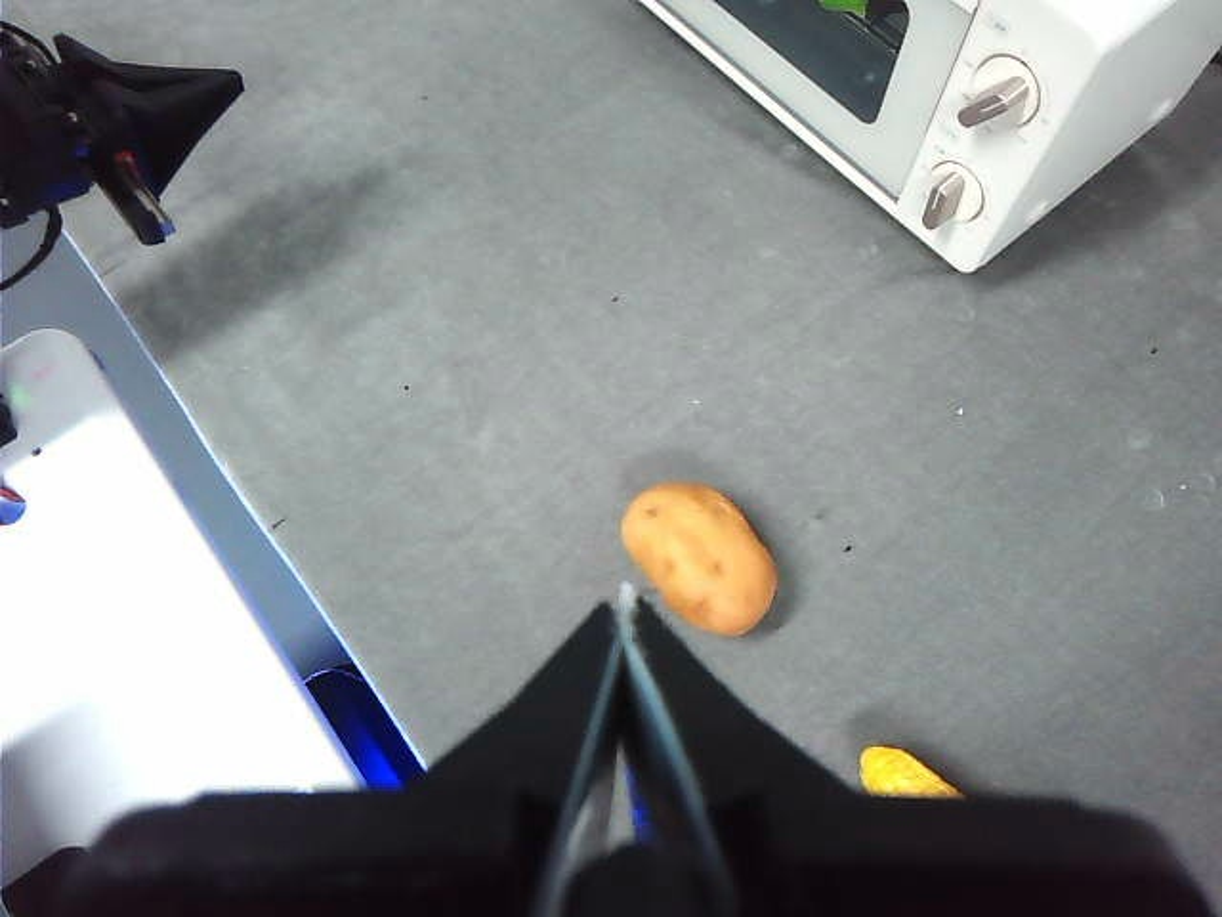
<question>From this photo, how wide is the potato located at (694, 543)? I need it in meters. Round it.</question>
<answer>0.06 m</answer>
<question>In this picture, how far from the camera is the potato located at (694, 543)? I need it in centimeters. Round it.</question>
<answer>44 cm</answer>
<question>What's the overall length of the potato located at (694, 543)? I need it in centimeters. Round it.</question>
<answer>9 cm</answer>
